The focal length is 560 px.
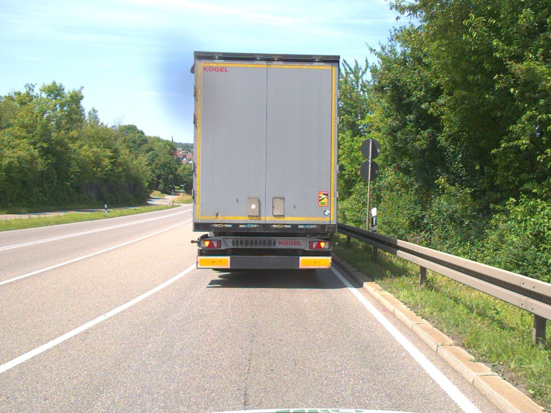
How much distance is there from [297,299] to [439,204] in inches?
342

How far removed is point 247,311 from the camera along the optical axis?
7.85m

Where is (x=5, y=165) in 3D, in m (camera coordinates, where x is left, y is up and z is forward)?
(22.46, 3.28, 46.88)

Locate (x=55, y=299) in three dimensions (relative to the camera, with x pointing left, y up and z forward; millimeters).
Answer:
(3344, -1348, 8573)

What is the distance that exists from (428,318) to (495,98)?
21.3ft

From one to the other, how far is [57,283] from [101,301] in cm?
231

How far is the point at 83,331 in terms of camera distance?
6.50m

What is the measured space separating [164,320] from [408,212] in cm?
1283

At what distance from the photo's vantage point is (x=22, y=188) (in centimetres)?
5078

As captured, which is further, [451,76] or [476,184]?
[476,184]

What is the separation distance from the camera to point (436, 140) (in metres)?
16.9

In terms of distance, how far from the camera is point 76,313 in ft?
24.8

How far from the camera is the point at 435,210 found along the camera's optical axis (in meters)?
16.6

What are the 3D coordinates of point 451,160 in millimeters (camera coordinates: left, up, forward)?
(-5126, 1261, 16036)

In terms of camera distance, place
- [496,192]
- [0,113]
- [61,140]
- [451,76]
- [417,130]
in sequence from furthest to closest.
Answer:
[0,113] → [61,140] → [417,130] → [496,192] → [451,76]

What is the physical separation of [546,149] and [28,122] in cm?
5224

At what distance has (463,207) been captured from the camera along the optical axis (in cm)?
1413

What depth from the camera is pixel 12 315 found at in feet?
24.3

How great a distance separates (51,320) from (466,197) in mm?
10774

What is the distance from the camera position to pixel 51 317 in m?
7.18

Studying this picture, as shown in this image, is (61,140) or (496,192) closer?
(496,192)

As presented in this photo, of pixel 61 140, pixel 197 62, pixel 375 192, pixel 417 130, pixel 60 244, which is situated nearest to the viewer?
pixel 197 62

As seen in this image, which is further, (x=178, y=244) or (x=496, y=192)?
(x=178, y=244)
